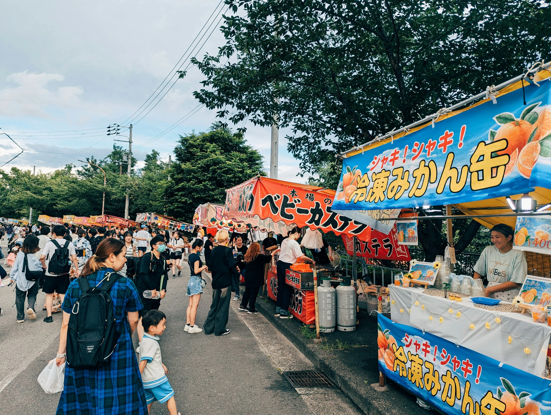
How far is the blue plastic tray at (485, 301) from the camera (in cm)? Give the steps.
Endpoints: (471, 298), (499, 303)
Actual span ~ 26.5 cm
Span in pixels = sqrt((499 - 471)**2 + (303 - 298)**2) = 28 px
Focal length ~ 350 px
Distance = focal length * actual span / span in pixels = 350 * 26.5 / 28 = 331.2 cm
